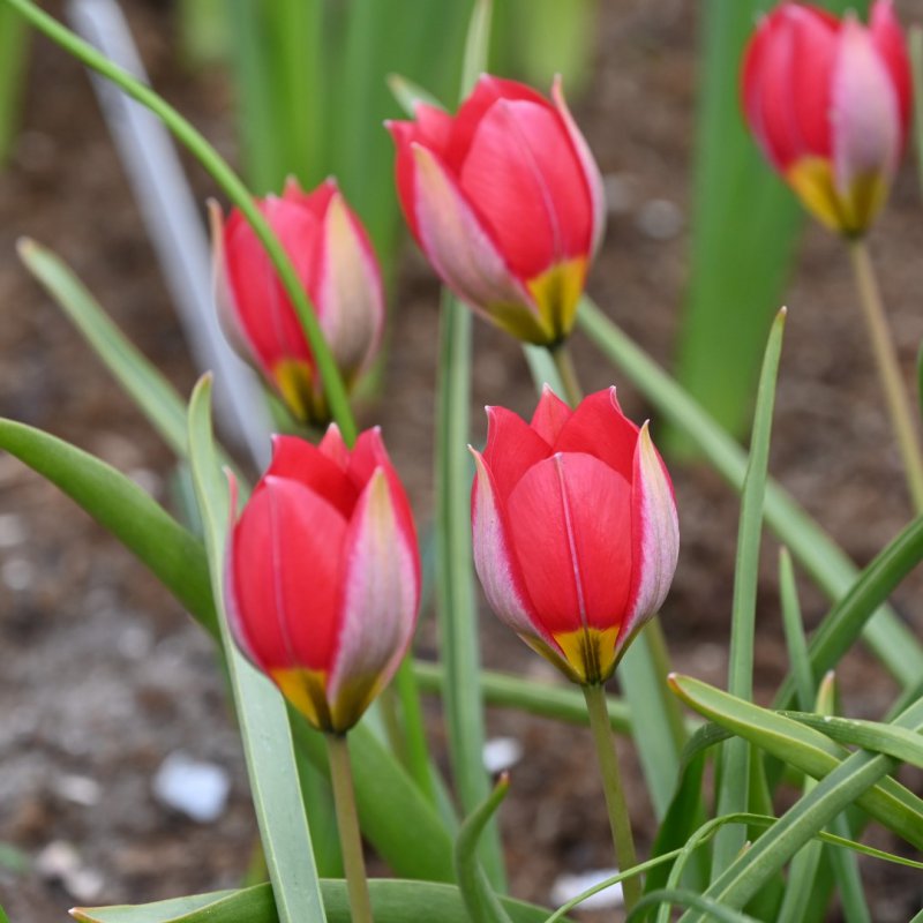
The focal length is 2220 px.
Can you estimate how wide the tulip bud at (324, 575) actually is? Use metres.
0.026 m

How long is it, the tulip bud at (324, 575)? Use metres.
0.041 m

How long does the tulip petal at (372, 605) measure from end to end? Use metres.
0.035 m

